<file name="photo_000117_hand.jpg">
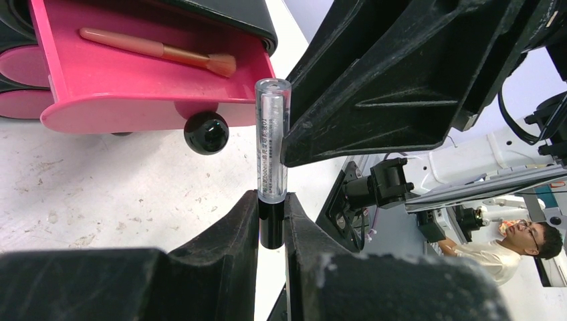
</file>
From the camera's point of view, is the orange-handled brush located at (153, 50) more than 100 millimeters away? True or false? True.
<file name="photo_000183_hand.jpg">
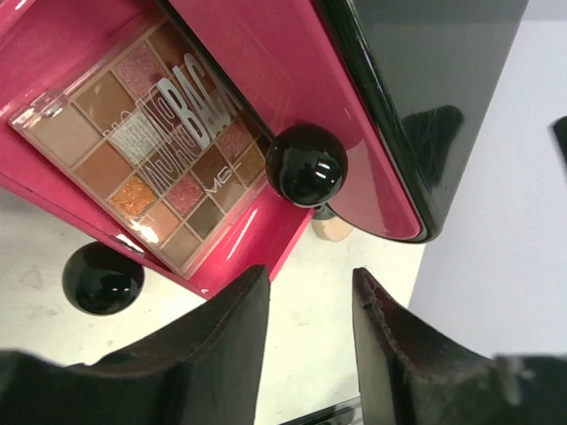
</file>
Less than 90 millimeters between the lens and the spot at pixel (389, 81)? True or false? False.
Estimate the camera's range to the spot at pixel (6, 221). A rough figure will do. Estimated at 233 millimeters.
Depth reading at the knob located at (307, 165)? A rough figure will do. The knob located at (307, 165) sits about 155 millimeters away.
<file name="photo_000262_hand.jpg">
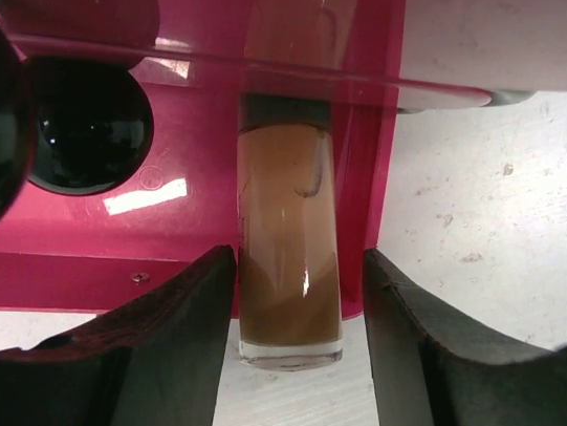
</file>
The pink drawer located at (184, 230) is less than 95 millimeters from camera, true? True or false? False.
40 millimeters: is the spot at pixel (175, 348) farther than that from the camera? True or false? True.
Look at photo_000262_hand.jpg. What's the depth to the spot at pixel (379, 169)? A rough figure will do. Around 162 millimeters.
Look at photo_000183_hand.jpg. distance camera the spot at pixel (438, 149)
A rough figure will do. I'd estimate 177 millimeters.
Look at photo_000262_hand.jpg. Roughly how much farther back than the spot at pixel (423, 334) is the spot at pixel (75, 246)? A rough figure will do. Looks like 116 millimeters.
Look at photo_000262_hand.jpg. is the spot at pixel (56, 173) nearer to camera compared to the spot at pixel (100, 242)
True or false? True.
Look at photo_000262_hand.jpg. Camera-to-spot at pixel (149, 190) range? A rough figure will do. It's roughly 190 millimeters from the lens.
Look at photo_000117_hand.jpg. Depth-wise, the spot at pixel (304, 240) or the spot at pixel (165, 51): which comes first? Closer: the spot at pixel (304, 240)
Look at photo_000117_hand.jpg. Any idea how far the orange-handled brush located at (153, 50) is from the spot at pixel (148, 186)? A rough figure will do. Estimated: 163 millimeters.
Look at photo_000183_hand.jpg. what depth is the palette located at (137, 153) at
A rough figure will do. Roughly 192 millimeters.
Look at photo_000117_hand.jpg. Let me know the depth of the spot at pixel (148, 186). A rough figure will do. 315 millimeters.
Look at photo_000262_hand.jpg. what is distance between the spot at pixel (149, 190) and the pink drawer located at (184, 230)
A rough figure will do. They're about 22 millimeters apart.
